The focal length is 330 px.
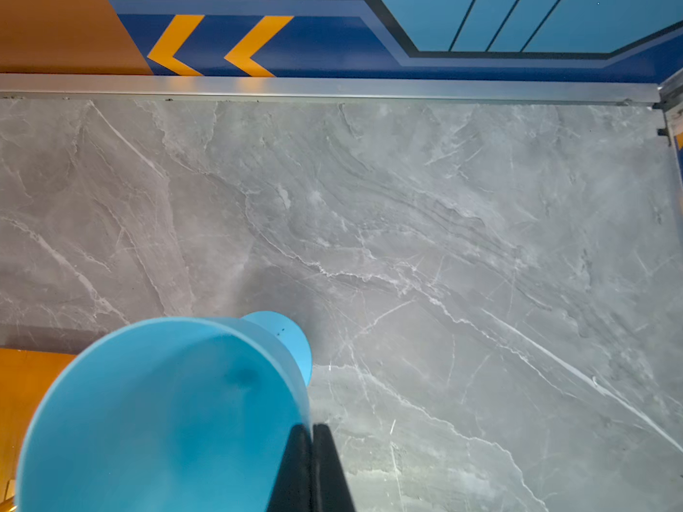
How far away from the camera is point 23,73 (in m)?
0.33

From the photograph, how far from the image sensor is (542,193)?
13.40 inches

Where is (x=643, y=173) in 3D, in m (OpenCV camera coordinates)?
(0.296, -0.076, 0.354)

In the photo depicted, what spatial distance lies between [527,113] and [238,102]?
0.984 feet

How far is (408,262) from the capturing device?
1.037 ft

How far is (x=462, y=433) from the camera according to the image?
0.29 m

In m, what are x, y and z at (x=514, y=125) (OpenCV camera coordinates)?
(0.175, -0.125, 0.352)

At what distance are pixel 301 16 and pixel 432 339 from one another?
11.90 inches

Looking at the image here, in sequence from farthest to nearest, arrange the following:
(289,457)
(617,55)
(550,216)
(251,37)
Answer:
(617,55) > (550,216) > (251,37) > (289,457)

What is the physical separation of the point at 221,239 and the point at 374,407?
0.660ft

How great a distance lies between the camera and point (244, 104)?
33.2 cm

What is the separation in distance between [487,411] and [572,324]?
0.11m

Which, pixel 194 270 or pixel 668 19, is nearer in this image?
pixel 194 270

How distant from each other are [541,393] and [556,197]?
17.4 centimetres

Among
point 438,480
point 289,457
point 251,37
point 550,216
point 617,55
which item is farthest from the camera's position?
point 617,55

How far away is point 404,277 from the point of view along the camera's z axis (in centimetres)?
31.3

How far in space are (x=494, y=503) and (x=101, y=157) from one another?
0.47 meters

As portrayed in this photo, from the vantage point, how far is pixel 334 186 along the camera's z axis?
32.4 centimetres

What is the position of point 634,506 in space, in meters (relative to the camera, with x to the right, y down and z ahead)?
(0.240, 0.194, 0.296)

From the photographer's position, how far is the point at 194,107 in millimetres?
327

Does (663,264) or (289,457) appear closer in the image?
(289,457)

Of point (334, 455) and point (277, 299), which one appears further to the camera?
point (277, 299)

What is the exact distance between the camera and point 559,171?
346 mm
